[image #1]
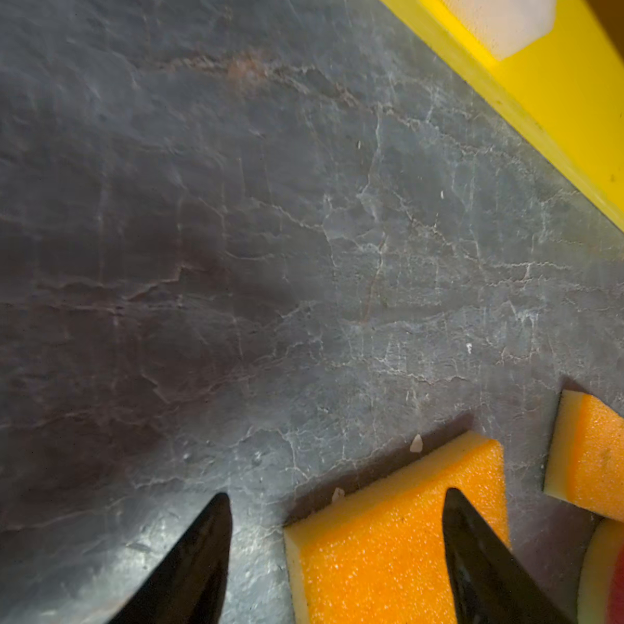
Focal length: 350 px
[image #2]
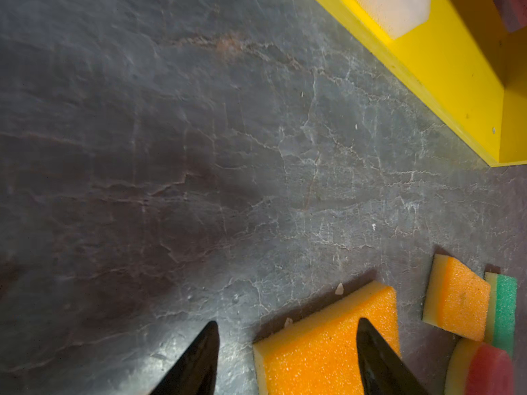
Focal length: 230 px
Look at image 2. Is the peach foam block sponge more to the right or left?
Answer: Right.
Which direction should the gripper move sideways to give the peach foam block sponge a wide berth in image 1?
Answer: Left.
